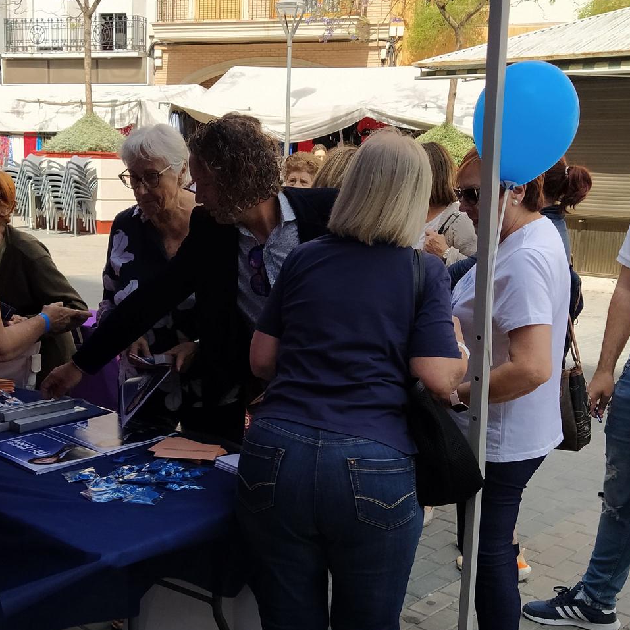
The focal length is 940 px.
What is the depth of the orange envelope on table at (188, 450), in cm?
258.2
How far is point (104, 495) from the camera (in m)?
2.246
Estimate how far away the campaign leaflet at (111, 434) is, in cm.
277.0
